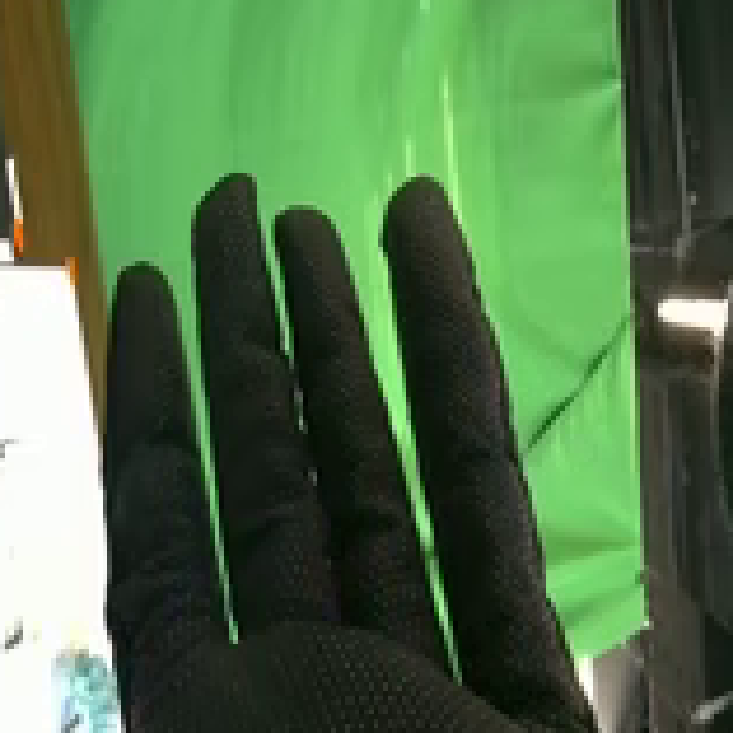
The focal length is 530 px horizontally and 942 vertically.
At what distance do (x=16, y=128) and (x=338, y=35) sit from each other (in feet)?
3.22

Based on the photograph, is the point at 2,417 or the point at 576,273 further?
the point at 576,273

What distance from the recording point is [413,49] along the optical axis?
129.9cm

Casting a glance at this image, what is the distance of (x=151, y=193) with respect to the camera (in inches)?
48.84

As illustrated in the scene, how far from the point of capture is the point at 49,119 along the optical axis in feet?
1.35

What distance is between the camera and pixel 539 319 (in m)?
1.34

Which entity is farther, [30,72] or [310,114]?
[310,114]

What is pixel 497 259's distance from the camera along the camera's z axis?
4.424 ft

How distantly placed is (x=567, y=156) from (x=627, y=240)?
0.19m

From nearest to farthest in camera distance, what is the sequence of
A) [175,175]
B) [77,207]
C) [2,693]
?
[2,693] < [77,207] < [175,175]

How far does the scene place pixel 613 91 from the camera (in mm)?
1308

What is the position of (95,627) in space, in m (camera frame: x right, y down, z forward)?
(-0.198, 0.108, 0.386)

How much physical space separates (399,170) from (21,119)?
1.00 meters

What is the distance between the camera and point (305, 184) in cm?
127.4

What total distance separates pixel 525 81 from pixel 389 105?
0.34 m

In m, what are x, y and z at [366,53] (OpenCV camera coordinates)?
(0.000, -0.423, 1.281)

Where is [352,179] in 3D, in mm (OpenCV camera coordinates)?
(-34, -255, 1292)

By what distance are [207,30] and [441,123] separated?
0.56 metres

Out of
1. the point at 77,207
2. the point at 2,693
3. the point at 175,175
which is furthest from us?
the point at 175,175

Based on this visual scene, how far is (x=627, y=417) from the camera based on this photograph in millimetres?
1290

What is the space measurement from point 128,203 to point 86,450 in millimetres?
931

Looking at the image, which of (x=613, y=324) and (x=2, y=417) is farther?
(x=613, y=324)

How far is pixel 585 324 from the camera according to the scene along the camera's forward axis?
1.34 metres
